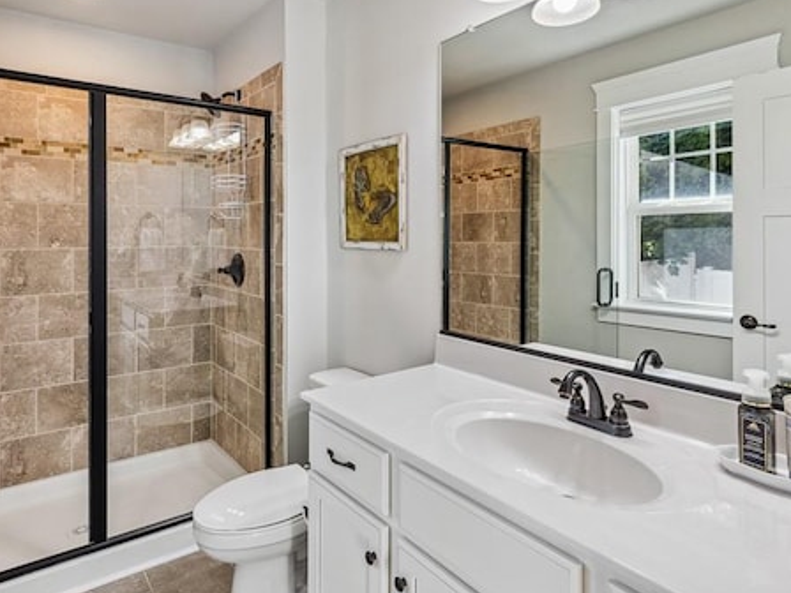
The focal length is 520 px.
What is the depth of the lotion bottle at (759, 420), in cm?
98.6
